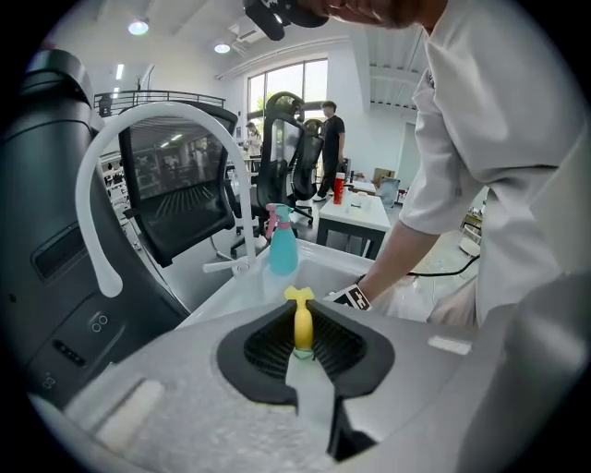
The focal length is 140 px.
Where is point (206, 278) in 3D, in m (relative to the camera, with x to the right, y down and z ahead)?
(-0.672, 0.340, 0.897)

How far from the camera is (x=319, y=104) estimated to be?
11.264 feet

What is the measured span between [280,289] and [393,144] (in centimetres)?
466.8

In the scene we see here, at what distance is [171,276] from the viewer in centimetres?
84.1

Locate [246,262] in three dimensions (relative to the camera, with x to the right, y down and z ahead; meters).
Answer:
(-0.093, 0.055, 0.242)

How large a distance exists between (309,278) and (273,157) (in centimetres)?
70.8

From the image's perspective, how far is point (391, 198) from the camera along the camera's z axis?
3456 millimetres

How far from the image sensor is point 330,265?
1.357 feet

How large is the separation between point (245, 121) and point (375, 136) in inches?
177.27

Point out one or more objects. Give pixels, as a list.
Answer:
- yellow brush (303, 318)

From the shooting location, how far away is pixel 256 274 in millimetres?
237

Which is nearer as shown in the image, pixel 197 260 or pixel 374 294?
pixel 374 294

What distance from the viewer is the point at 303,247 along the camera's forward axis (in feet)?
1.562

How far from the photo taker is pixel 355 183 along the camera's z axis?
6.219ft

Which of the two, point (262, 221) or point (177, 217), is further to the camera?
point (262, 221)

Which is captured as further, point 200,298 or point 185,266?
point 185,266

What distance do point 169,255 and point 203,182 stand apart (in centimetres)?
36.7

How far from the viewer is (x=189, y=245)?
0.538m
